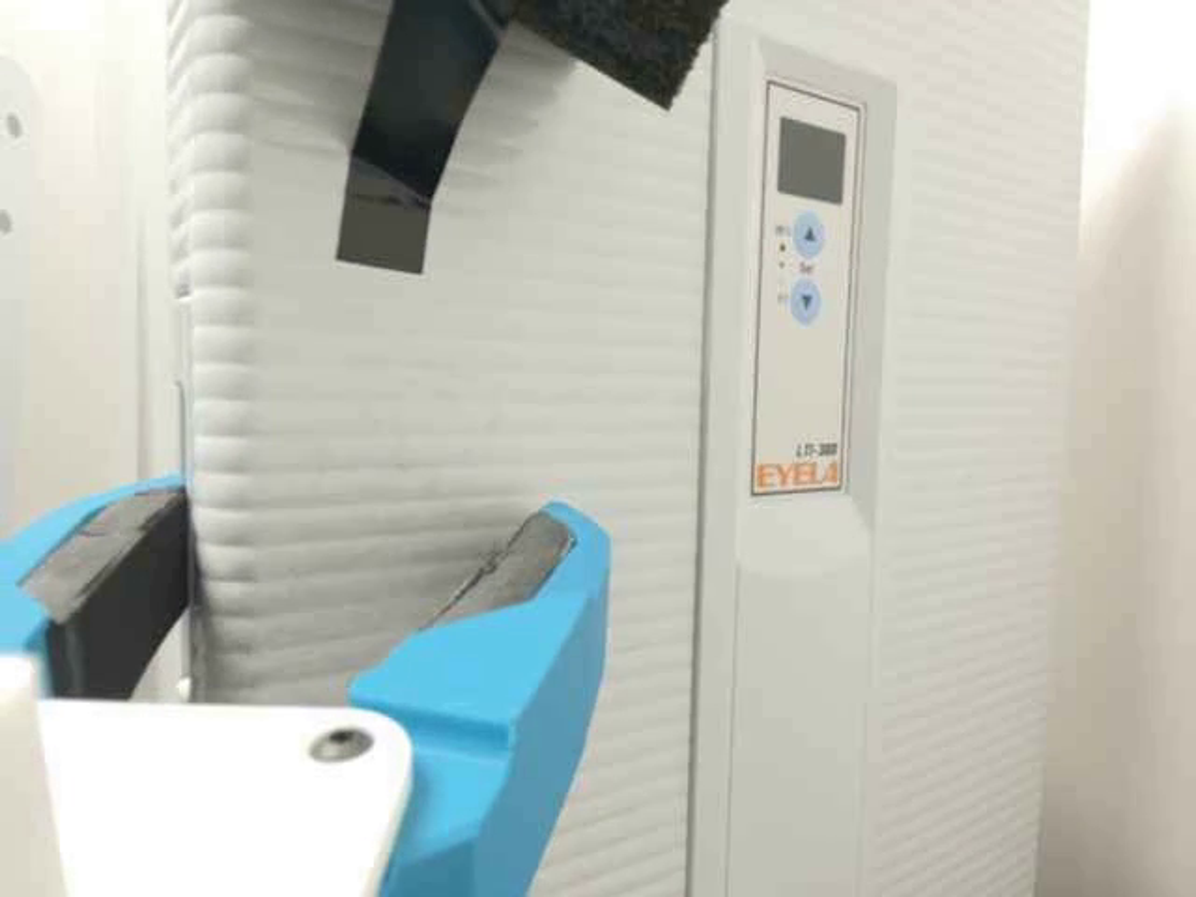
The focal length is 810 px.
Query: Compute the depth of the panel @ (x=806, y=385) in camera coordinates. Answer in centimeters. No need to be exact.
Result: Somewhere near 22 cm.
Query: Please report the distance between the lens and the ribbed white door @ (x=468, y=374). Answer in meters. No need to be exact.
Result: I'd say 0.16 m.
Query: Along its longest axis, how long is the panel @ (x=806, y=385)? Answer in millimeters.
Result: That's around 102 mm.
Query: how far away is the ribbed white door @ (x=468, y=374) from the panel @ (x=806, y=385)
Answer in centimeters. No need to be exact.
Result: Straight line: 10 cm.
